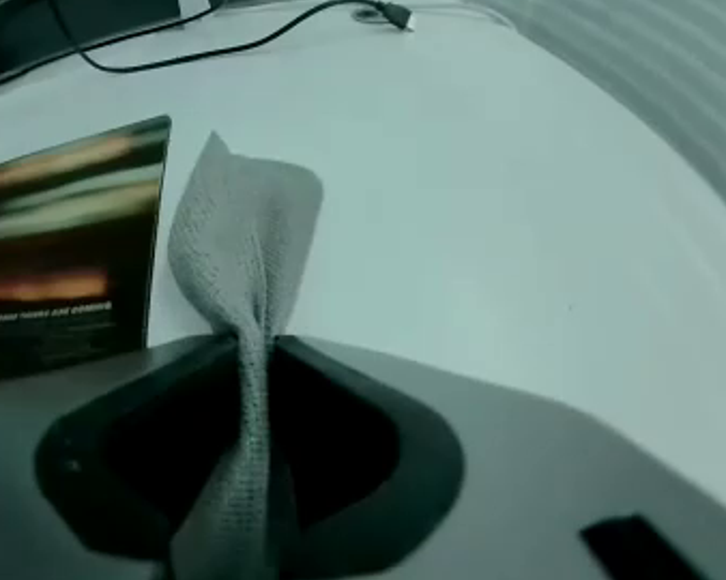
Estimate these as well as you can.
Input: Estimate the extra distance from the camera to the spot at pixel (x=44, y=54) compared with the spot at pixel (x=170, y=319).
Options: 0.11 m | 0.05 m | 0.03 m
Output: 0.11 m
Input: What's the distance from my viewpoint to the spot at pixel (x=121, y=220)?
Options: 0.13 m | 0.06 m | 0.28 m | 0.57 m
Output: 0.13 m
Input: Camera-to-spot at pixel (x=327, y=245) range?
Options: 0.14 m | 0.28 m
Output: 0.14 m
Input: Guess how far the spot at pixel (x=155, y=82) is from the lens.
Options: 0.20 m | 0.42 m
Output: 0.20 m
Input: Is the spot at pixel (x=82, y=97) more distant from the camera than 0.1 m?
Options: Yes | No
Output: Yes
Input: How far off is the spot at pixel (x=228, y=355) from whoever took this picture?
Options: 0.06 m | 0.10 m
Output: 0.10 m
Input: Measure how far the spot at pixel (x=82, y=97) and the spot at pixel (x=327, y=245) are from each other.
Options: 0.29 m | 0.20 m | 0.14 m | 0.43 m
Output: 0.29 m
